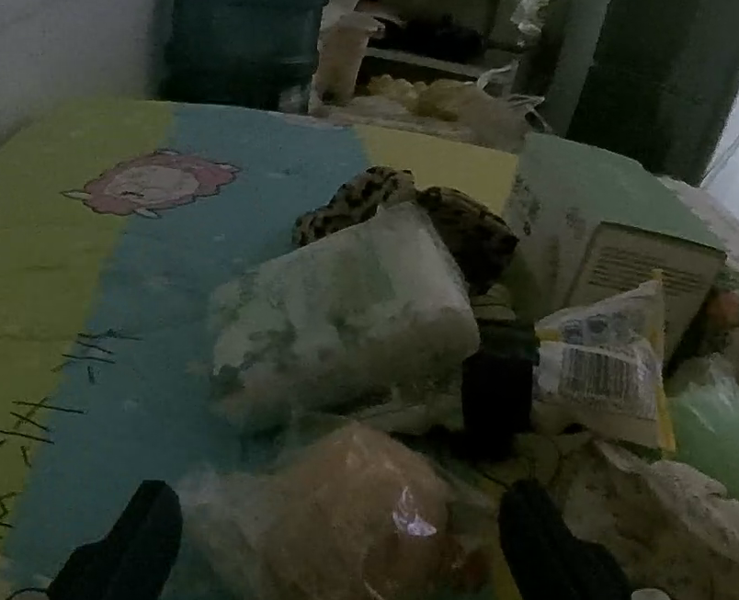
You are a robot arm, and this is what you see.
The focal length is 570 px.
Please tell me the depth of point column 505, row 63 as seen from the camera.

It's 188.1 cm away.

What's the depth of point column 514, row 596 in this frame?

About 13.4 cm.

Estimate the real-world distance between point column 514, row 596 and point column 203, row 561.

roughly 8.3 cm

